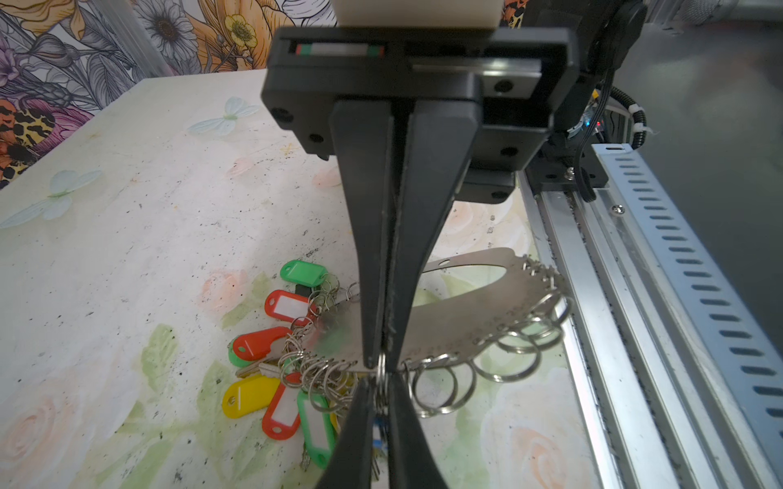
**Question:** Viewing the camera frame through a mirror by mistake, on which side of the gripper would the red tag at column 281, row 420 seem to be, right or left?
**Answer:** Right.

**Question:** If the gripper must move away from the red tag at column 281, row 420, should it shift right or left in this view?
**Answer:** Right.

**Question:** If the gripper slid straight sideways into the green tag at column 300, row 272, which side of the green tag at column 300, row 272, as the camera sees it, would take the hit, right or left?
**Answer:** Right.

